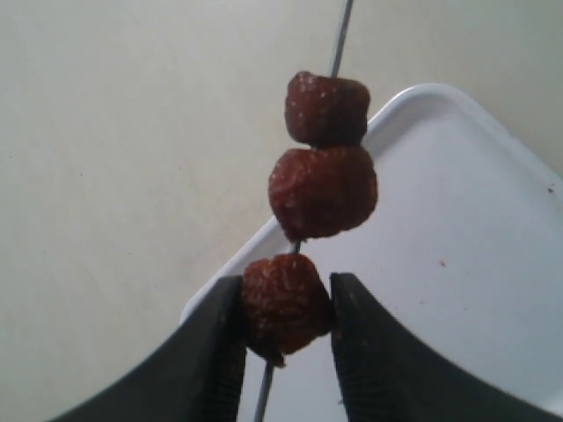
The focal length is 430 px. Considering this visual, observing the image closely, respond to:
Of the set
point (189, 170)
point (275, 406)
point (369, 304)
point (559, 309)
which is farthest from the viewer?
point (189, 170)

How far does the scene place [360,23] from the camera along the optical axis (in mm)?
282

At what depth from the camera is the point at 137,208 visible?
36.1 centimetres

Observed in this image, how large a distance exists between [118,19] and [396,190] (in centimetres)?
27.9

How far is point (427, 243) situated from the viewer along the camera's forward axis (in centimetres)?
25.9

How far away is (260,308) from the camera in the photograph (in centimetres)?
10.1

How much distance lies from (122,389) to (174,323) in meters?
0.288

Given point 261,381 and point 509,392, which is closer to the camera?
point 509,392

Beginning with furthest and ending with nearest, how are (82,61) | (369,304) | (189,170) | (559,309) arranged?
(82,61)
(189,170)
(559,309)
(369,304)

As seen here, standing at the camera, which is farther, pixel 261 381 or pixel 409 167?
pixel 261 381

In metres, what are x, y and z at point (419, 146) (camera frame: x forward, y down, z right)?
(0.263, -0.027, 0.084)

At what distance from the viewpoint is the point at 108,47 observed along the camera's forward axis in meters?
0.380

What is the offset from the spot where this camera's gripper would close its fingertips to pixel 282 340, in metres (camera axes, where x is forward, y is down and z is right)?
(-0.020, 0.003, -0.001)

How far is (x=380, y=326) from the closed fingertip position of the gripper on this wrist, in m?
0.039

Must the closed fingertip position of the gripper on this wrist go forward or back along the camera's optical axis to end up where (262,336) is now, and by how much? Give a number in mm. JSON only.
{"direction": "back", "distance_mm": 19}

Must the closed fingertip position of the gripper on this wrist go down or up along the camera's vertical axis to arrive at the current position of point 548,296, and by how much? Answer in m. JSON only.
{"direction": "down", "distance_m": 0.024}

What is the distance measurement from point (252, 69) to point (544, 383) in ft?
0.866

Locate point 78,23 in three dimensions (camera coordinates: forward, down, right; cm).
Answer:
(39.8, -15.3, -18.3)

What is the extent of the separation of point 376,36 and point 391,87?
3.5 centimetres

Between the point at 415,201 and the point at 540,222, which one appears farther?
the point at 415,201

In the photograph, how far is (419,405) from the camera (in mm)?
60

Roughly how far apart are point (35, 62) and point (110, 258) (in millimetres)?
209

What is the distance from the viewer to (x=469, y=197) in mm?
250

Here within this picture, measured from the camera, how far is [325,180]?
10.1cm

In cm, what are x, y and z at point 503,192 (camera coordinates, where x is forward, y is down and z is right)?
(24.3, 0.1, 12.4)

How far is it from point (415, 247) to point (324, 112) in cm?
18.2

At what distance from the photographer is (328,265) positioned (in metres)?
0.285
